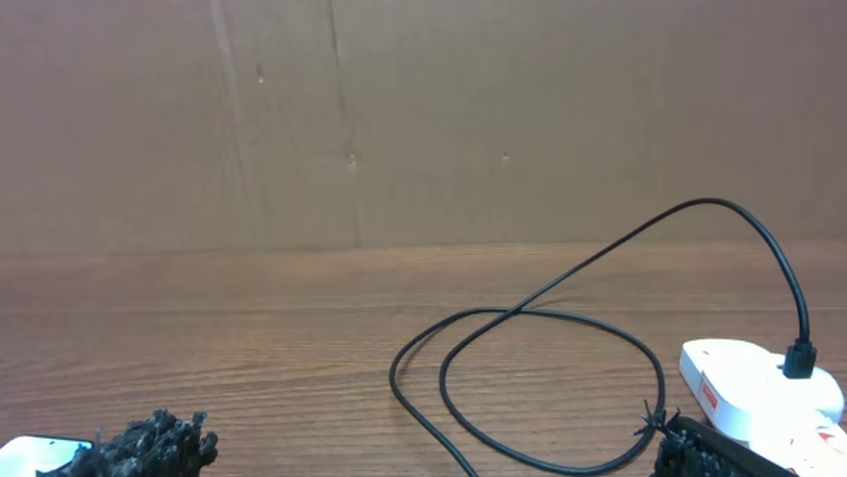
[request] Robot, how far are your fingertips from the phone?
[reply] About 15.3 in from the phone.
